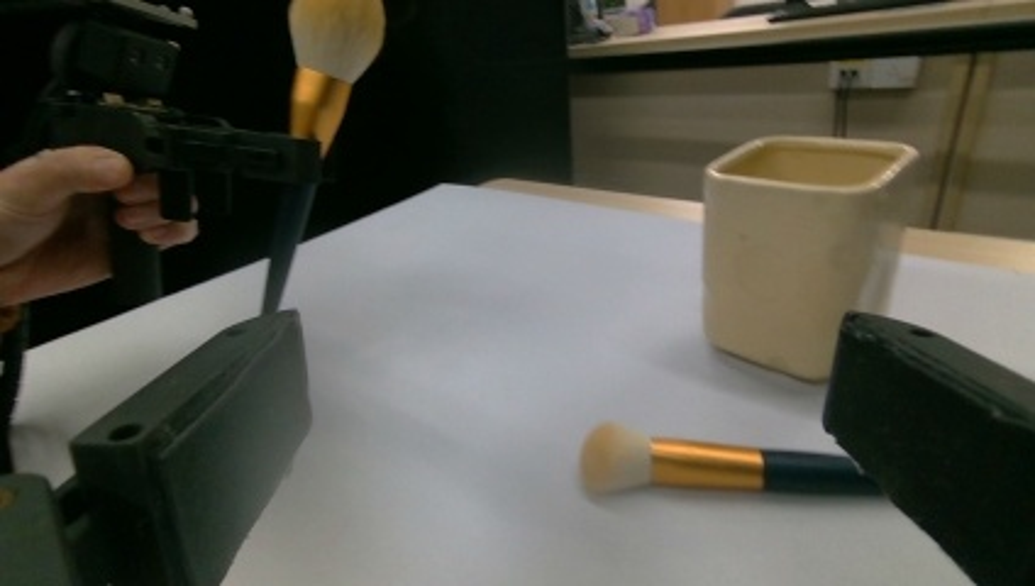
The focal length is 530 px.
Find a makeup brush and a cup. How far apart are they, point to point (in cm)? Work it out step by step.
Makeup brush: pixel (631, 460), depth ≈ 23.0 cm
Cup: pixel (804, 206), depth ≈ 23.7 cm
Gap in the image plane ≈ 13.7 cm
Depth gap = 23.7 - 23.0 = 0.7 cm
Straight-line distance = sqrt(gap in the image plane^2 + depth gap^2) = sqrt(13.7^2 + 0.7^2) = 13.7 cm
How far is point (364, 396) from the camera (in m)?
0.33
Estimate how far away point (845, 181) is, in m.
0.29
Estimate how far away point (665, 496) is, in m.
0.23
